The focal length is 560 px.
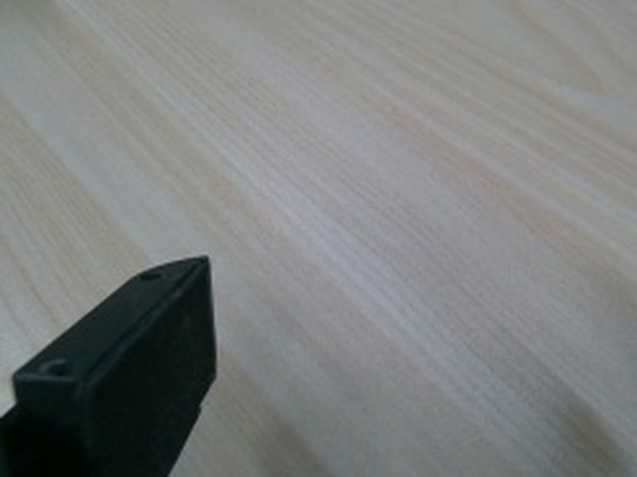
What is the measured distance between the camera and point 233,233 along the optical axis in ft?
0.47

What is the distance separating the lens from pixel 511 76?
16.7cm

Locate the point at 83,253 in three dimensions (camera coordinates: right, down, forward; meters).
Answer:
(-0.055, 0.004, 0.141)

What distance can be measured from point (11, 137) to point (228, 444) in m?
0.11

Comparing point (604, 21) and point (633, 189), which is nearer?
point (633, 189)

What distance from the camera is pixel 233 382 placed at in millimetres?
121

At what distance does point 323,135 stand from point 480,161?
0.04 m

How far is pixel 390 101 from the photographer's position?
0.16 metres

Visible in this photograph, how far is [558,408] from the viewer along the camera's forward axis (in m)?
0.11

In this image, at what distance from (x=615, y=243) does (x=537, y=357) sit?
0.128 ft

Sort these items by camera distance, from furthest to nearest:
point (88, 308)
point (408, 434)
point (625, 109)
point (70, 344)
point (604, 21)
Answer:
point (604, 21) → point (625, 109) → point (88, 308) → point (408, 434) → point (70, 344)

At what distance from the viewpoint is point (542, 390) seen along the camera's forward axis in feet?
0.38

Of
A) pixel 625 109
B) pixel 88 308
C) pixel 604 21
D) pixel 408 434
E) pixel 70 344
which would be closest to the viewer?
pixel 70 344

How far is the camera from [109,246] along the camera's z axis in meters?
0.14

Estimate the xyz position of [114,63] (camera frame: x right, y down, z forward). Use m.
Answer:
(-0.061, -0.053, 0.178)

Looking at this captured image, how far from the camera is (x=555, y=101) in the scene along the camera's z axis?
0.16 meters

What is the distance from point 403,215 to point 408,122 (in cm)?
3.2

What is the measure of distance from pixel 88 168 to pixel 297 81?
0.06 meters

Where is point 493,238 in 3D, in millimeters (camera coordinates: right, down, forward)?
(44, 0, 136)

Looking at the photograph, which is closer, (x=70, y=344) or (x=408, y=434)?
(x=70, y=344)

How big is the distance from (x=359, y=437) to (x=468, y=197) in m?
0.07

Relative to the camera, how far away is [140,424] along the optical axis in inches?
2.84

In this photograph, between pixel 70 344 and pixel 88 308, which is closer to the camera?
pixel 70 344
